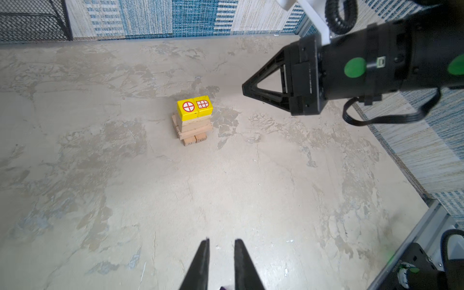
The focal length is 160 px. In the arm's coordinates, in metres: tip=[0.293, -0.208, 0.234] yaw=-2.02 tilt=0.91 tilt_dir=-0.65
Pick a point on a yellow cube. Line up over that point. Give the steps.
Yellow cube: at (203, 104)
Going straight down, the gripper lands at: (190, 223)
Error right in the picture ≈ 0.004 m
Error up in the picture ≈ 0.184 m
Picture right, in the arm's axes = (cos(yaw), sin(yaw)) = (cos(-2.02), sin(-2.02)) = (-0.434, -0.901)
Picture up, in the arm's axes = (-sin(yaw), cos(yaw)) = (0.901, -0.434)
Move = error right * picture right + error up * picture up = 0.004 * (-0.434, -0.901) + 0.184 * (0.901, -0.434) = (0.164, -0.083) m
Goal = tip + move = (0.293, -0.208) + (0.164, -0.083) = (0.457, -0.291) m
Length of the move = sqrt(0.164^2 + (-0.083)^2) = 0.184 m
Already lined up (within 0.02 m)? 0.184 >= 0.02, so no
